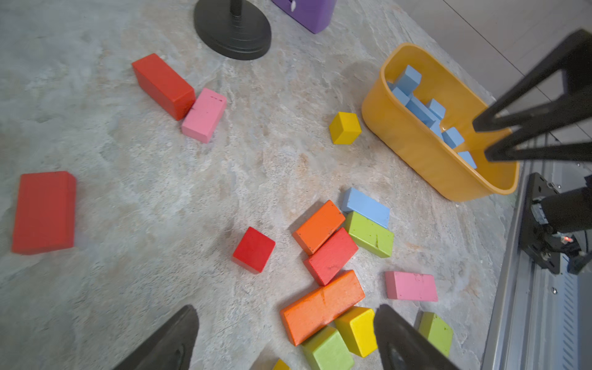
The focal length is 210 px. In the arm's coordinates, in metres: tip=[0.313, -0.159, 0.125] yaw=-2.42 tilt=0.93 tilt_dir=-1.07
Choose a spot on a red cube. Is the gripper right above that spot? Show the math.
Red cube: pixel (44, 220)
Spot straight below the gripper: (254, 302)
Error right in the picture ≈ -0.165 m
Error up in the picture ≈ 0.055 m
Picture right, in the arm's axes = (cos(yaw), sin(yaw)) = (cos(-2.42), sin(-2.42)) = (-0.751, -0.661)
Picture up, in the arm's axes = (-sin(yaw), cos(yaw)) = (0.661, -0.751)
Move = error right × picture right + error up × picture up = -0.165 × (-0.751, -0.661) + 0.055 × (0.661, -0.751) = (0.160, 0.068) m
Goal = tip + move = (0.313, -0.159) + (0.160, 0.068) = (0.473, -0.091) m
Distance to move = √(0.160² + 0.068²) = 0.174 m
Lined up (within 0.02 m)? 0.174 ≥ 0.02, so no
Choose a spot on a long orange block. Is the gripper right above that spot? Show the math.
Long orange block: pixel (319, 307)
Spot straight below the gripper: (254, 302)
Error right in the picture ≈ 0.060 m
Error up in the picture ≈ -0.005 m
Picture right, in the arm's axes = (cos(yaw), sin(yaw)) = (cos(-2.42), sin(-2.42)) = (-0.751, -0.661)
Picture up, in the arm's axes = (-sin(yaw), cos(yaw)) = (0.661, -0.751)
Move = error right × picture right + error up × picture up = 0.060 × (-0.751, -0.661) + (-0.005) × (0.661, -0.751) = (-0.048, -0.036) m
Goal = tip + move = (0.313, -0.159) + (-0.048, -0.036) = (0.265, -0.195) m
Distance to move = √((-0.048)² + (-0.036)²) = 0.060 m
Lined up (within 0.02 m)? 0.060 ≥ 0.02, so no
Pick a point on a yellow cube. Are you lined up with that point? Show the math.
Yellow cube: pixel (354, 324)
Spot straight below the gripper: (254, 302)
Error right in the picture ≈ 0.086 m
Error up in the picture ≈ -0.017 m
Picture right, in the arm's axes = (cos(yaw), sin(yaw)) = (cos(-2.42), sin(-2.42)) = (-0.751, -0.661)
Picture up, in the arm's axes = (-sin(yaw), cos(yaw)) = (0.661, -0.751)
Move = error right × picture right + error up × picture up = 0.086 × (-0.751, -0.661) + (-0.017) × (0.661, -0.751) = (-0.076, -0.044) m
Goal = tip + move = (0.313, -0.159) + (-0.076, -0.044) = (0.237, -0.203) m
Distance to move = √((-0.076)² + (-0.044)²) = 0.088 m
Lined up (within 0.02 m)? 0.088 ≥ 0.02, so no
